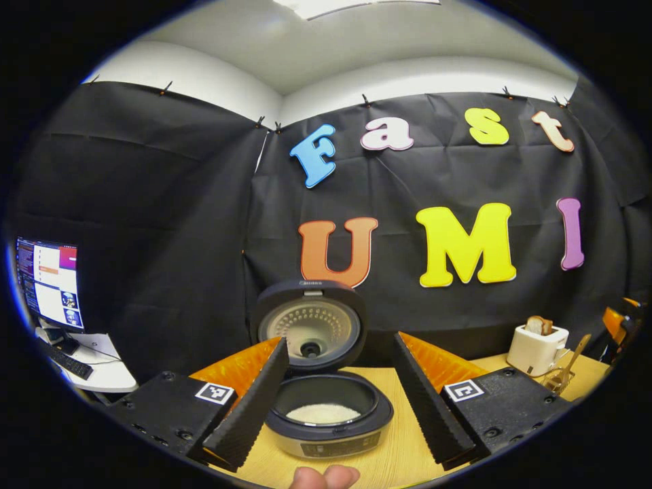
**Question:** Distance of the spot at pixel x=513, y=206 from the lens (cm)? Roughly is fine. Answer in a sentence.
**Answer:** Along the camera's viewing axis, the spot at pixel x=513, y=206 is 50 centimetres out.

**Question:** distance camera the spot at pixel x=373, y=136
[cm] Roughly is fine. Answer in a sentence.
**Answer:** The z-distance from the camera to the spot at pixel x=373, y=136 is 80 centimetres.

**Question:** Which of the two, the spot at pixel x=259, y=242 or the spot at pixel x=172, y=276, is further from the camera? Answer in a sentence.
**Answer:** In this photo, of the spot at pixel x=259, y=242 and the spot at pixel x=172, y=276, the more distant one is the spot at pixel x=259, y=242.

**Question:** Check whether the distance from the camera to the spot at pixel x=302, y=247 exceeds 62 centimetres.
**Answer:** Yes

